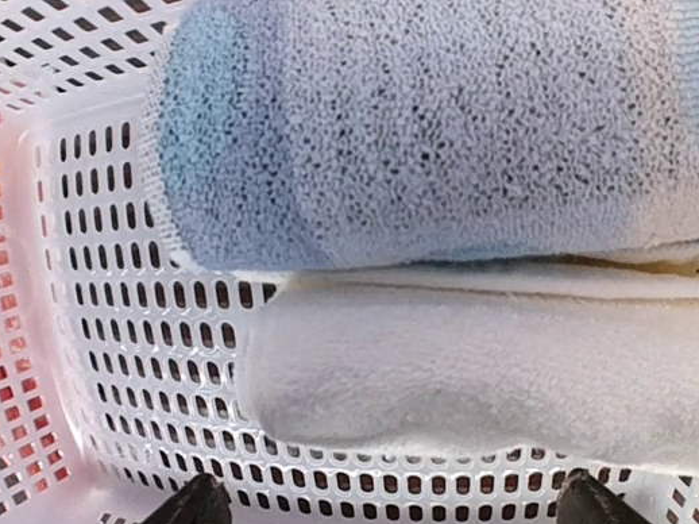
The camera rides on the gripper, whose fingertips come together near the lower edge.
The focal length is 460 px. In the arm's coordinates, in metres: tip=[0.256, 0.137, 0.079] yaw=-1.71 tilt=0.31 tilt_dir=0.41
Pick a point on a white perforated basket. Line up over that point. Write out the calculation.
White perforated basket: at (89, 350)
Spot straight below the gripper: (395, 485)
Gap right in the image ≈ -0.150 m
Gap up in the image ≈ 0.000 m
Image right, in the arm's axes = (cos(yaw), sin(yaw)) = (cos(-1.71), sin(-1.71)) = (-0.139, -0.990)
Image up, in the arm's axes = (-sin(yaw), cos(yaw)) = (0.990, -0.139)
Move = gap right × image right + gap up × image up = -0.150 × (-0.139, -0.990) + 0.000 × (0.990, -0.139) = (0.021, 0.148) m
Goal = tip + move = (0.256, 0.137) + (0.021, 0.148) = (0.277, 0.285) m
Distance to move = √(0.021² + 0.148²) = 0.149 m
Lined up before moving (within 0.02 m)? 0.149 ≥ 0.02, so no
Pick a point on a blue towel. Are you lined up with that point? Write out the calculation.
Blue towel: at (528, 97)
Spot straight below the gripper: (395, 485)
Gap right in the image ≈ 0.027 m
Gap up in the image ≈ 0.084 m
Image right, in the arm's axes = (cos(yaw), sin(yaw)) = (cos(-1.71), sin(-1.71)) = (-0.139, -0.990)
Image up, in the arm's axes = (-sin(yaw), cos(yaw)) = (0.990, -0.139)
Move = gap right × image right + gap up × image up = 0.027 × (-0.139, -0.990) + 0.084 × (0.990, -0.139) = (0.079, -0.038) m
Goal = tip + move = (0.256, 0.137) + (0.079, -0.038) = (0.335, 0.099) m
Distance to move = √(0.079² + (-0.038)²) = 0.088 m
Lined up (within 0.02 m)? 0.088 ≥ 0.02, so no
